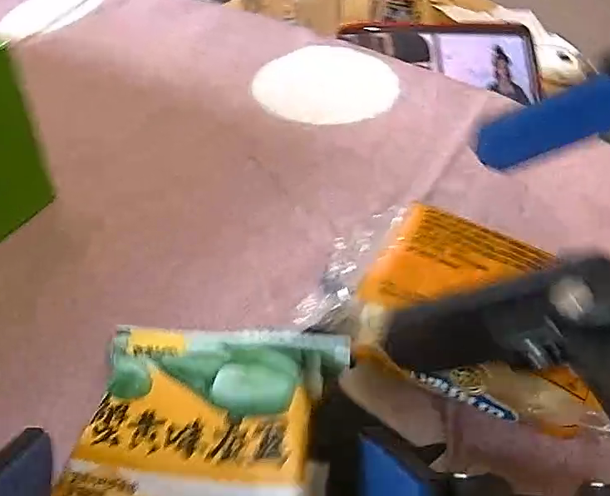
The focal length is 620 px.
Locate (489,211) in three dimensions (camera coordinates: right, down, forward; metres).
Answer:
(0.069, -0.014, 0.226)

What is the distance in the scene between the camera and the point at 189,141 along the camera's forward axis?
0.253 m

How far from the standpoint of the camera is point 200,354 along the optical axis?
5.83 inches

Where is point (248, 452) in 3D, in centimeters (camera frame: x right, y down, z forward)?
(-1.1, 4.4, 13.0)

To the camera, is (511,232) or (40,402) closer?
(40,402)

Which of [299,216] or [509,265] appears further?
[299,216]

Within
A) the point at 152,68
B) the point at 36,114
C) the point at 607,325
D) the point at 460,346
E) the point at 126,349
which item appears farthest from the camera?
the point at 152,68

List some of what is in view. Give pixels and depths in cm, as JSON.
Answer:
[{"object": "orange packet", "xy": [446, 255], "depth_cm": 16.1}, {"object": "yellow-and-green snack packet", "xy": [197, 454], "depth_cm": 13.0}]

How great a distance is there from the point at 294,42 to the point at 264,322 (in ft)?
0.602

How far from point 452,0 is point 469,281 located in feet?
1.721

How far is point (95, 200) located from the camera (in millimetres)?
226

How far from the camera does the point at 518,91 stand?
43.3 cm

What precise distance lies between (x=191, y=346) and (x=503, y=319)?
3.02 inches

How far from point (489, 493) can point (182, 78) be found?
24.5cm

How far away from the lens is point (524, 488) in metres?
0.152

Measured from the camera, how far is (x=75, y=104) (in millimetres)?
274

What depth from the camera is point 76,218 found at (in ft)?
0.719

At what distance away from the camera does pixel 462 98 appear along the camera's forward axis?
0.922ft
